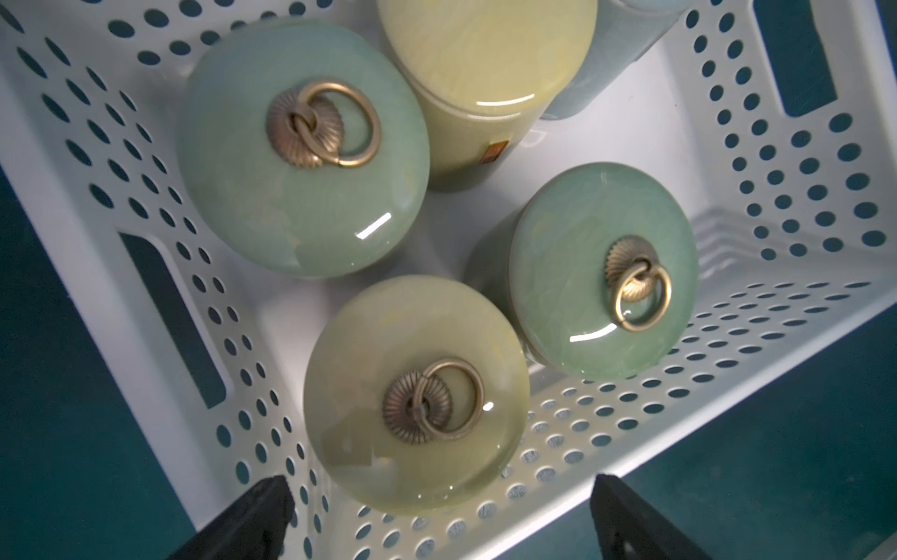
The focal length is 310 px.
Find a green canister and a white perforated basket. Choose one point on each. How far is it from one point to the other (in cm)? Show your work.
Green canister: pixel (587, 265), depth ≈ 10.8 cm
White perforated basket: pixel (85, 71), depth ≈ 12.8 cm
Gap across the image ≈ 20.9 cm
Depth gap = 12.8 - 10.8 = 2.0 cm
Total distance = √(gap across the image² + depth gap²) = √(20.9² + 2.0²) = 21.0 cm
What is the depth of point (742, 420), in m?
0.237
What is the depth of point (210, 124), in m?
0.094
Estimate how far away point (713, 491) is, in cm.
23.4
